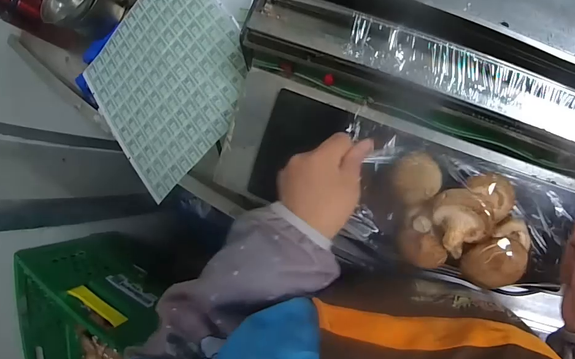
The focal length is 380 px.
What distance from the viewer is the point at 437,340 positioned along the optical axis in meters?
0.235

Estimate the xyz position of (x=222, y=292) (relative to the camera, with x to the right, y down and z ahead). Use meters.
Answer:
(-0.058, 0.094, 0.305)

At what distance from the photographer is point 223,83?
532 mm

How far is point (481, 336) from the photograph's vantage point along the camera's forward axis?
0.761ft

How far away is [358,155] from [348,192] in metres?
0.037

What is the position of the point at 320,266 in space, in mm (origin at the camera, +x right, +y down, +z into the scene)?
(25, 74, 314)

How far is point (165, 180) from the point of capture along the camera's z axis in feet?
1.840

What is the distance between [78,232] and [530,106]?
0.897 m

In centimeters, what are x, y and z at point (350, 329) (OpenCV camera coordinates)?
(3.7, 10.4, 24.6)

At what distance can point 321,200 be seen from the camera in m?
0.341

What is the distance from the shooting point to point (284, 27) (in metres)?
0.372

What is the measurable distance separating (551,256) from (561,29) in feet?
0.826

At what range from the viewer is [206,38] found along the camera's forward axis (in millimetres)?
528

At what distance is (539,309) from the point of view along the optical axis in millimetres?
444

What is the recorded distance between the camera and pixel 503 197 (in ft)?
1.058
